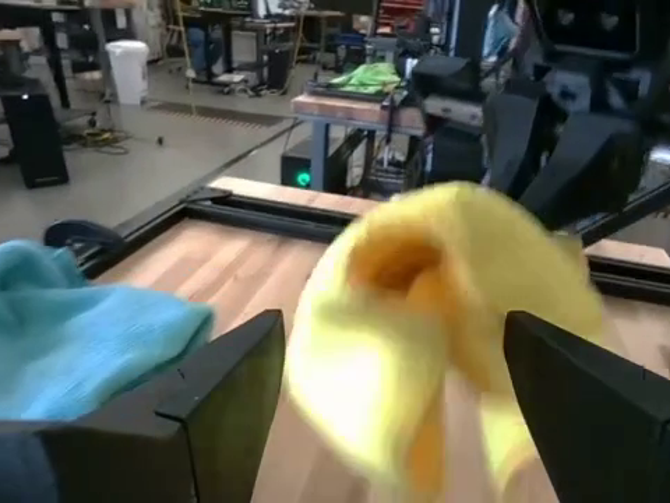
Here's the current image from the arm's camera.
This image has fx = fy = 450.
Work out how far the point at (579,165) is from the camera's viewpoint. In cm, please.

approximately 18.4 centimetres

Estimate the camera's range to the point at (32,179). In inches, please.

approximately 125.1 inches

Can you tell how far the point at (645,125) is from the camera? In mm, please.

approximately 187 millimetres

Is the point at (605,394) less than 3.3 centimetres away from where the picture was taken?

nope

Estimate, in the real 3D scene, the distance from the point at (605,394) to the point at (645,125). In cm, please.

approximately 16.9 centimetres

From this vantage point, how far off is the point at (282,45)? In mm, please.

approximately 5418 millimetres

